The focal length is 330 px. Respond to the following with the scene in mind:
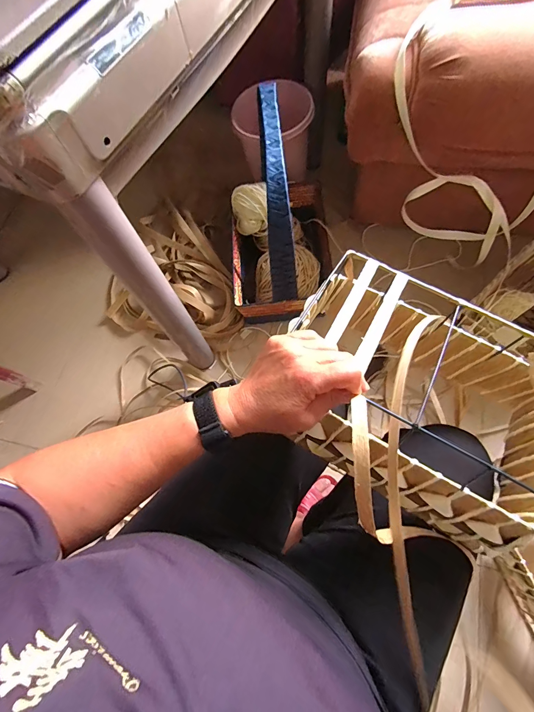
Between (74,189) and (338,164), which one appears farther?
(338,164)

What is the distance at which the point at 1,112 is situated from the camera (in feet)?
0.97

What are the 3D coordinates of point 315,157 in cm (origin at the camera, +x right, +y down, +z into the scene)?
(18.2, -73.6, 124.1)

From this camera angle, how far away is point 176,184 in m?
1.33

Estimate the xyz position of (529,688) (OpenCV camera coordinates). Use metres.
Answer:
(0.551, 0.699, 0.701)

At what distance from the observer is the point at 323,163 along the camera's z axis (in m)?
1.26

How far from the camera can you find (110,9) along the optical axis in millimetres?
346

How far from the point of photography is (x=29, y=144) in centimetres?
32.5

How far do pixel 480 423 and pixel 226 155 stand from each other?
49.09 inches

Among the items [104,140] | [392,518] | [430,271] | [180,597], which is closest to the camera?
[180,597]

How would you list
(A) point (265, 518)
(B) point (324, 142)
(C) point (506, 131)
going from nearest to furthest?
(A) point (265, 518), (C) point (506, 131), (B) point (324, 142)

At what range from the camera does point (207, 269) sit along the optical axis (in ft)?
3.45

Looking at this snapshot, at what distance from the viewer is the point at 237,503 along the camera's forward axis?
44.9cm

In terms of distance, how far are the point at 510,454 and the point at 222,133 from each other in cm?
137.7

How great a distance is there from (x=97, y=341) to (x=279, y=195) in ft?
2.50

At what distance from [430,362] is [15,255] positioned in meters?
1.51

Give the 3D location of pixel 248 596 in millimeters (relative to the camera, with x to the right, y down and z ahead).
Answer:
(-13, 176, 245)

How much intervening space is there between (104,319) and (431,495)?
1.04m

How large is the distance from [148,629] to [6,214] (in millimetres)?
1558

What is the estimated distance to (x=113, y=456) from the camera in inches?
11.86

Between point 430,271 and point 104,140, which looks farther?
point 430,271

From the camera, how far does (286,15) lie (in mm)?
1124

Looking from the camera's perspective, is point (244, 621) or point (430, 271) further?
point (430, 271)
